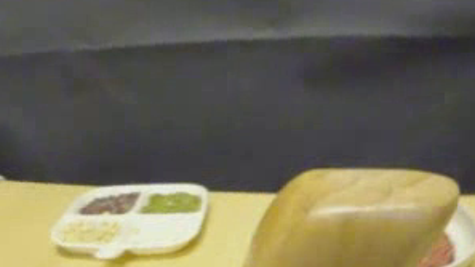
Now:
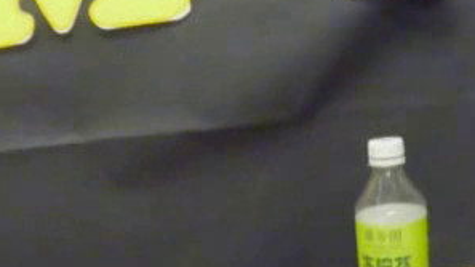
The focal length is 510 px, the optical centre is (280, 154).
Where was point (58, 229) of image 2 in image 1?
[243, 128]
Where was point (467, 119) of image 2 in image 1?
out of view
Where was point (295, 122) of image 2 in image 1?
out of view
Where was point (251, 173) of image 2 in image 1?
[450, 87]
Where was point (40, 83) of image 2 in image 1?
out of view
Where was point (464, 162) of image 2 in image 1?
out of view
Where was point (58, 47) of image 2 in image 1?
out of view
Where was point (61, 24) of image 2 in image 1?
out of view
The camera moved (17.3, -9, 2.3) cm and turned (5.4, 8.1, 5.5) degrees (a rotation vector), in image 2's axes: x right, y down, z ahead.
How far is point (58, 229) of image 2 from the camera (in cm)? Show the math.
Same point in image 1: (243, 128)
Lens distortion: too large to triangulate
Estimated depth ≈ 70.5 cm
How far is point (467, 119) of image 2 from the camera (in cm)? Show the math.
Same point in image 1: out of view, so can't triangulate
Estimated depth ≈ 68.2 cm
